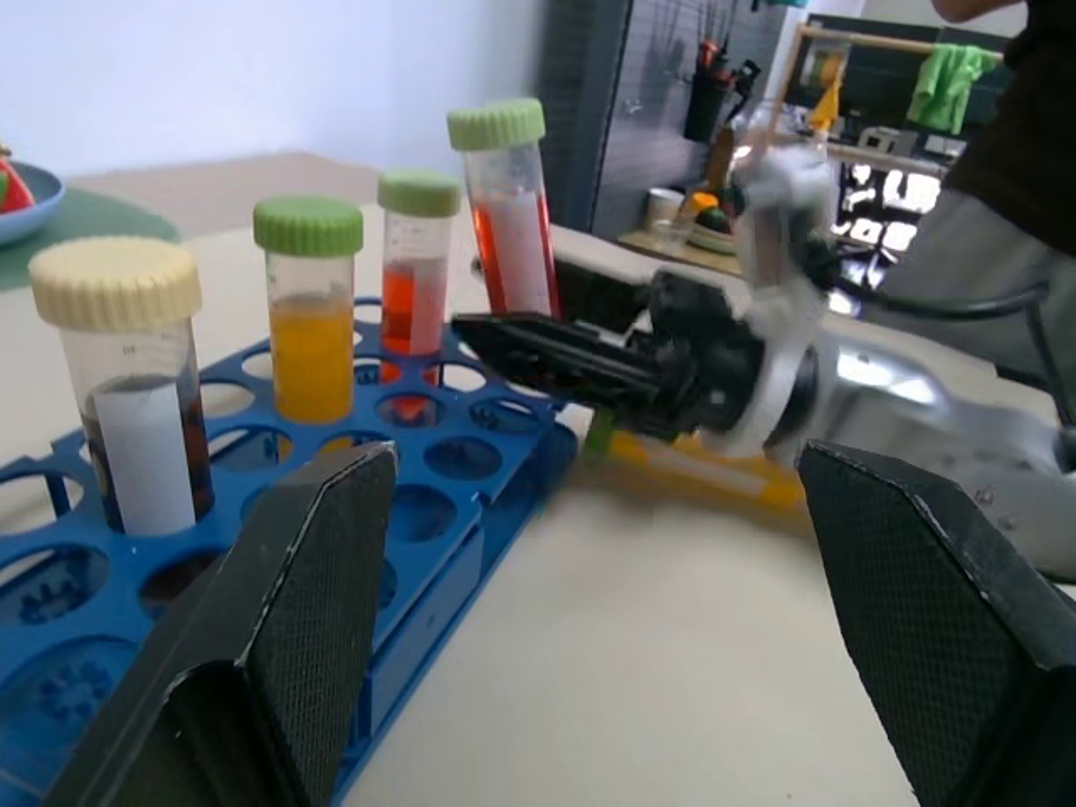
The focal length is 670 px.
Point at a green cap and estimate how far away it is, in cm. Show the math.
Location: (293, 226)
Endpoints: (254, 226), (362, 226)
Size in pixels = 362 − 254 = 108 px
Real size ≈ 3.4 cm
Distance from the camera = focal length × real size ÷ size in pixels = 670 × 3.4 ÷ 108 = 21.1 cm
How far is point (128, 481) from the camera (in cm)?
17.9
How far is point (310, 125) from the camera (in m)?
0.824
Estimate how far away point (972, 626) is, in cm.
6.3
